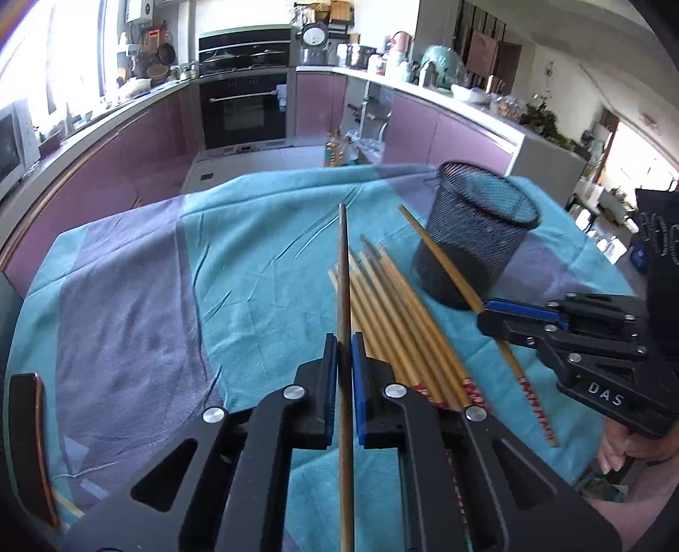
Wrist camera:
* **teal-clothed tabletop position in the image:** (255, 254)
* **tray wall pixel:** not in view
